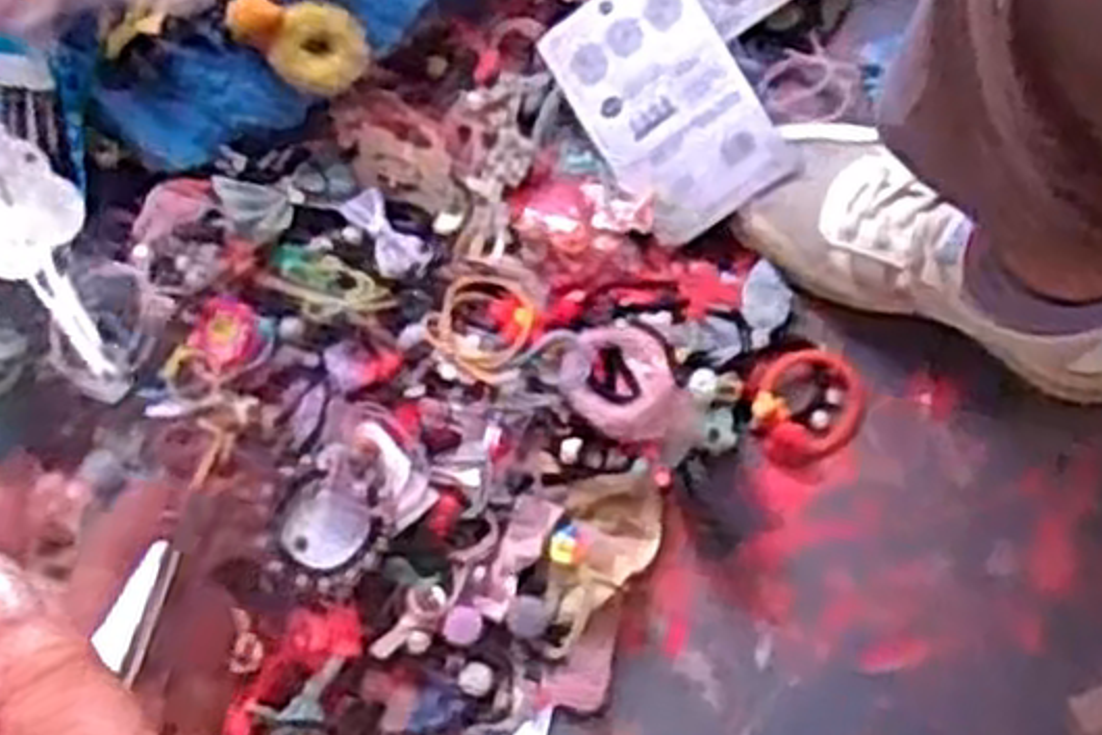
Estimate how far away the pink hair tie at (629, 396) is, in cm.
77.6
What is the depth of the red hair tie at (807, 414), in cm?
80.2
